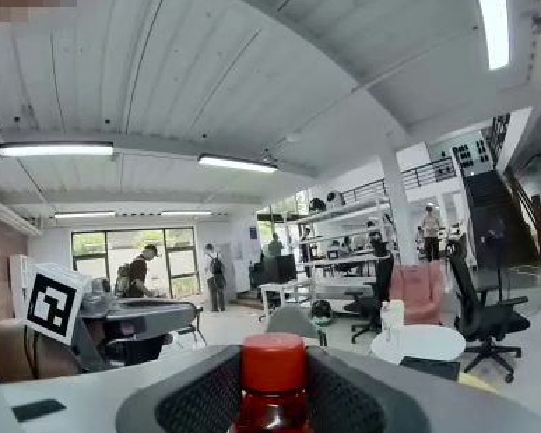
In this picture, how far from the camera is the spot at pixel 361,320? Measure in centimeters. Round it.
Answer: The depth is 286 centimeters.
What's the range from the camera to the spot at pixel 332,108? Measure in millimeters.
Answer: Somewhere near 2428 millimeters.
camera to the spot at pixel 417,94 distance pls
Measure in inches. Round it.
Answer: The spot at pixel 417,94 sits about 84 inches away.
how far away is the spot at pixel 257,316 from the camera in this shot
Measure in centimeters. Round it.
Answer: Roughly 425 centimeters.
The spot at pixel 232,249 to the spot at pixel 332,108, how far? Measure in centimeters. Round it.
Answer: Roughly 417 centimeters.
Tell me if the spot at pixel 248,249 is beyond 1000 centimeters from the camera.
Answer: No
